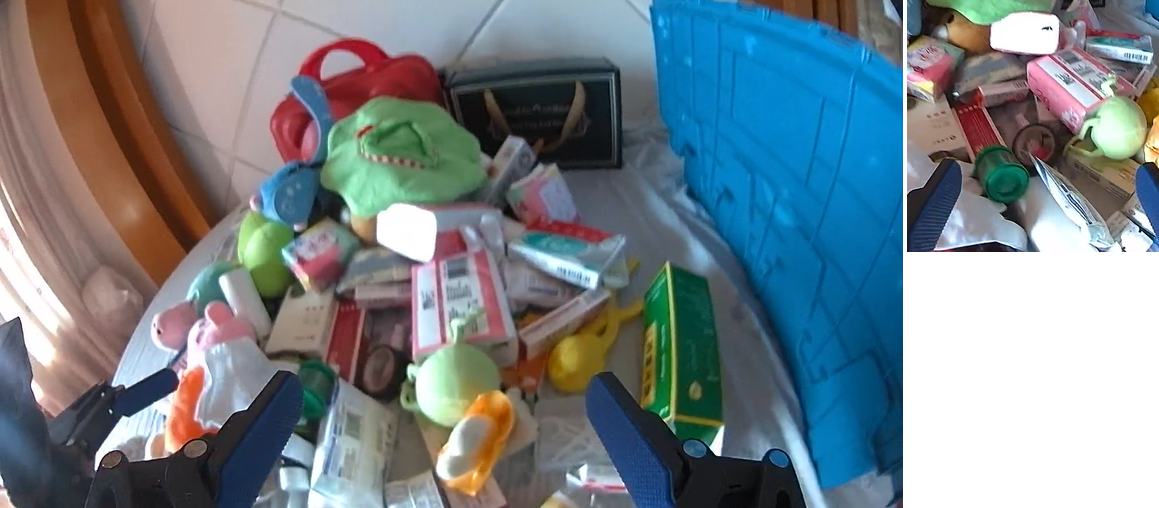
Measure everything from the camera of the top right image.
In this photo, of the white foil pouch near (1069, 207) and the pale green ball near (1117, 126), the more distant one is the pale green ball.
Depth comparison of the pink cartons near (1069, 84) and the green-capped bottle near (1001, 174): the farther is the pink cartons.
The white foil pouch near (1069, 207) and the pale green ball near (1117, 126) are 9.5 cm apart.
